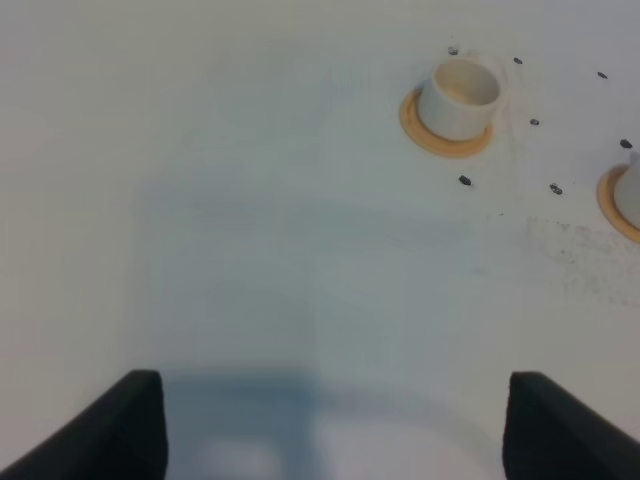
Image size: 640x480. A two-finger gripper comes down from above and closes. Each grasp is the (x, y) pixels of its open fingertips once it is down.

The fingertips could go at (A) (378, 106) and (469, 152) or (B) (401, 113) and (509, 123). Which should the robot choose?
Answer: B

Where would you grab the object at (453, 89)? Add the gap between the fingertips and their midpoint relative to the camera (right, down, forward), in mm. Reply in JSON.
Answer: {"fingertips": [[415, 85], [501, 132]], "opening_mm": 79, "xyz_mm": [114, -89, 404]}

